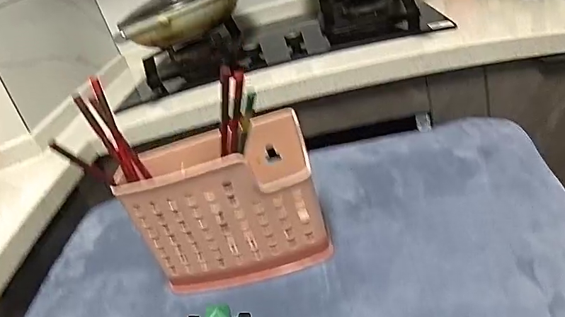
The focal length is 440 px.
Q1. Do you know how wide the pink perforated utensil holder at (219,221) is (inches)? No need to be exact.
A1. 7 inches

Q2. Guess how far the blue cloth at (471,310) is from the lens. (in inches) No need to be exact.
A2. 13 inches

